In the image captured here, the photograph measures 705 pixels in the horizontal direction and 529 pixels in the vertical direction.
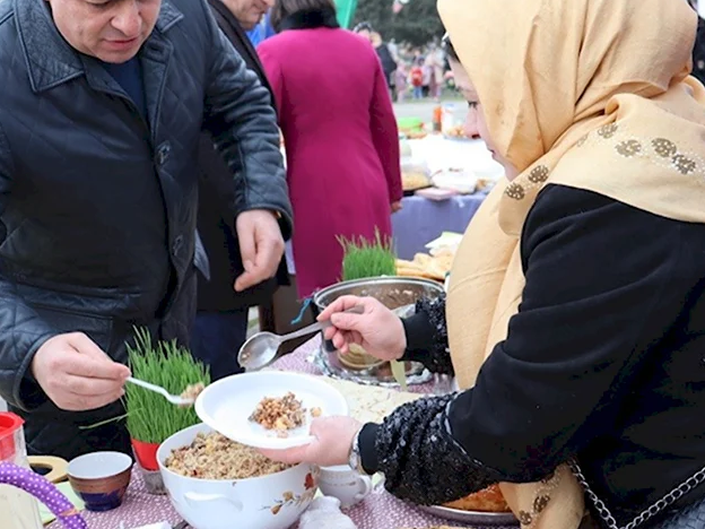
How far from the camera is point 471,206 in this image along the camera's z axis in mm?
4871

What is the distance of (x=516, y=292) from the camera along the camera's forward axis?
1.45m

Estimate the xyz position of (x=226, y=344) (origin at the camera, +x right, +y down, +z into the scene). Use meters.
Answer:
(-0.53, 0.33, 3.85)

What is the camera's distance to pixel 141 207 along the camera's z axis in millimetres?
2212

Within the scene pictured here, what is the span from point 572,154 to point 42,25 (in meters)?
1.30

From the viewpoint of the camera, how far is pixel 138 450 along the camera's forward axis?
5.82 ft

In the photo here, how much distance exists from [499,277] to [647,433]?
1.10 feet

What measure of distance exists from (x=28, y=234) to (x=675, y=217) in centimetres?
148

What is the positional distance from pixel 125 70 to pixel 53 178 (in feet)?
1.16

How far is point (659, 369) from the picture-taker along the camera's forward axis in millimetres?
1366

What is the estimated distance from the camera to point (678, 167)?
4.30ft

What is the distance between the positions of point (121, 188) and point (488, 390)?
1.15 metres

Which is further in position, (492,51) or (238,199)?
(238,199)

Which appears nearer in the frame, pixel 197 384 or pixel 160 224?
pixel 197 384

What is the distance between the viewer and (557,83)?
140cm

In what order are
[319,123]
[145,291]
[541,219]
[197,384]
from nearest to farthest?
[541,219]
[197,384]
[145,291]
[319,123]

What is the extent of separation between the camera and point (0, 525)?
1.37m

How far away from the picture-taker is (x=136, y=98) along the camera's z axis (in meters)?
2.24

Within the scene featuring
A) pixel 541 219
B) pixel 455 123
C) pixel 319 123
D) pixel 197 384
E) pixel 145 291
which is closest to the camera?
pixel 541 219

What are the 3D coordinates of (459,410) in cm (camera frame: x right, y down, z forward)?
(16, 22, 142)

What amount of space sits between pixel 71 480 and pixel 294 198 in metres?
2.96

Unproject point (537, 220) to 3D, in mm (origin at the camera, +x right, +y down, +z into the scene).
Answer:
(269, -64, 1345)

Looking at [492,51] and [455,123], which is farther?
[455,123]
